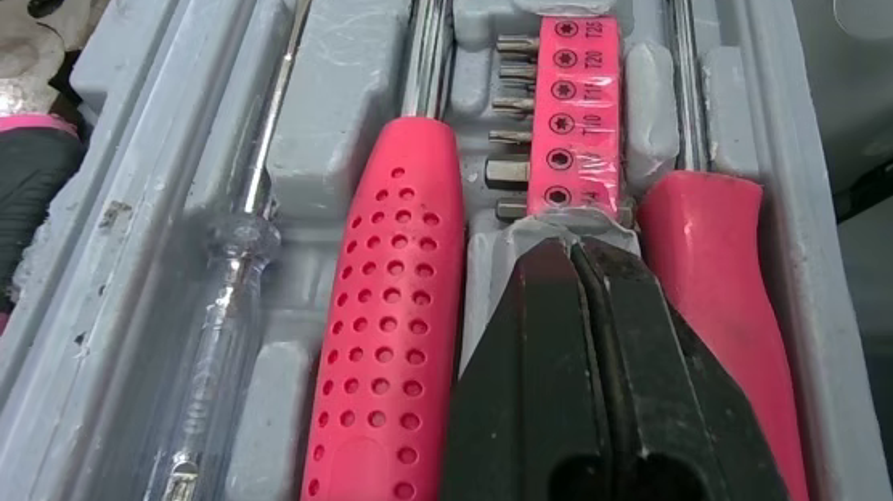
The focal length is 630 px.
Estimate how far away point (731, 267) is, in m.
0.10
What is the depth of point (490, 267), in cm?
10.6
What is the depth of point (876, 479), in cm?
8.8
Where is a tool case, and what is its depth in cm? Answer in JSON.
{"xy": [172, 69], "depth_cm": 12.1}
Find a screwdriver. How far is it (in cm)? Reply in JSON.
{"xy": [697, 217], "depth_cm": 10.5}
